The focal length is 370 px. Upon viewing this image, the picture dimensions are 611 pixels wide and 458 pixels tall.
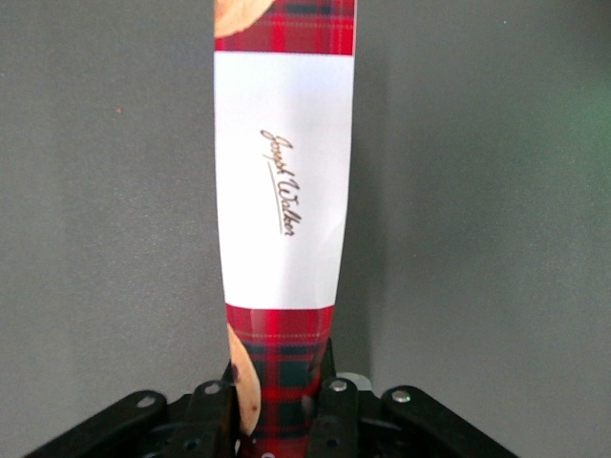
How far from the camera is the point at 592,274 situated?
218 millimetres

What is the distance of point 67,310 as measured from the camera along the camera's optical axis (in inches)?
7.46

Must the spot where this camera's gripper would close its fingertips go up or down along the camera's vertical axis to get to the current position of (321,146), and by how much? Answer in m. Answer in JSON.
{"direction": "up", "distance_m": 0.076}

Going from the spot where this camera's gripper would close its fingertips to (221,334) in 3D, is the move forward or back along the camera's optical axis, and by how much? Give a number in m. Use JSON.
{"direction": "forward", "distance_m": 0.037}

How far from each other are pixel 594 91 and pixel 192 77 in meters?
0.214

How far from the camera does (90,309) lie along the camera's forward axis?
7.51 inches

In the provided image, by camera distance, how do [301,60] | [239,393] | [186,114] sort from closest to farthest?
1. [301,60]
2. [239,393]
3. [186,114]

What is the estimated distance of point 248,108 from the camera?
3.82 inches

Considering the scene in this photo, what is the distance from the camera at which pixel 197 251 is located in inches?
7.58

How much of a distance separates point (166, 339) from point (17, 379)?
3.06 inches

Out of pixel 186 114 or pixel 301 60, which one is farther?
pixel 186 114

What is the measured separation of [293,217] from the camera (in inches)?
4.05

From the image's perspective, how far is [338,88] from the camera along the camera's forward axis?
9.7 cm

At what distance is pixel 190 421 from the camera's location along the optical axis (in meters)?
0.094

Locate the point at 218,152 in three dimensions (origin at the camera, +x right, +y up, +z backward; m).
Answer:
(-0.024, 0.022, -0.100)

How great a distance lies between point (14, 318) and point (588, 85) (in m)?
0.327

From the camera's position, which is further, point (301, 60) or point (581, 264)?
point (581, 264)

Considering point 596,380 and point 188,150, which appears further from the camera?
point 596,380

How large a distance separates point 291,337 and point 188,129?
12.3cm

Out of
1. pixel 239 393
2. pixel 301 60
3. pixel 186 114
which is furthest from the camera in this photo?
pixel 186 114

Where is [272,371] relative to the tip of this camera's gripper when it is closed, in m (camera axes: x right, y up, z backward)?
(0.001, 0.011, 0.052)

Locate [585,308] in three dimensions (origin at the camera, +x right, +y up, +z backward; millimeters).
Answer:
(166, -45, -220)

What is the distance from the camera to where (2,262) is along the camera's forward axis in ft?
0.601

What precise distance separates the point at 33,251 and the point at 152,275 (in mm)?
58

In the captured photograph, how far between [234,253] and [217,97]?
0.042 m

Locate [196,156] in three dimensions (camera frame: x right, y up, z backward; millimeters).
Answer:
(-56, 39, -186)

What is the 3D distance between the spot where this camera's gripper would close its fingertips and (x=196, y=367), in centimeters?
6.5
